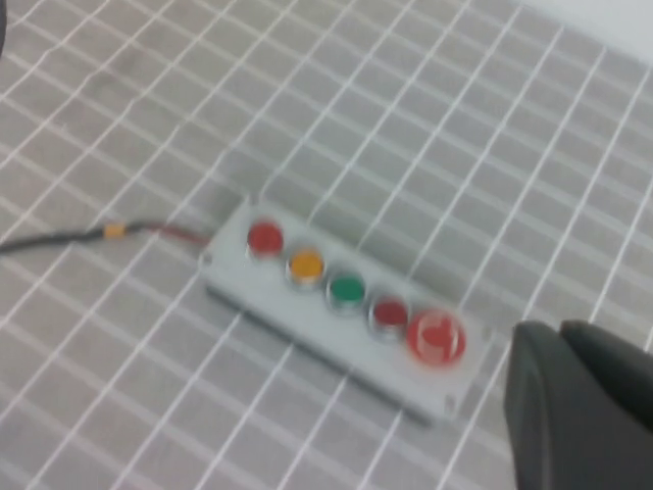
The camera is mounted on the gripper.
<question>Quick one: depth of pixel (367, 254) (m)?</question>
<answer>0.513 meters</answer>
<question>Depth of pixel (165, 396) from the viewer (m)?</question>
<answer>0.454 meters</answer>
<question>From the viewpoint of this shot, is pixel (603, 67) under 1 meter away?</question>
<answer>yes</answer>
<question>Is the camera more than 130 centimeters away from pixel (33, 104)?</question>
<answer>no</answer>
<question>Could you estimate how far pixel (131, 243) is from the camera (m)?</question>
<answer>0.503 meters</answer>
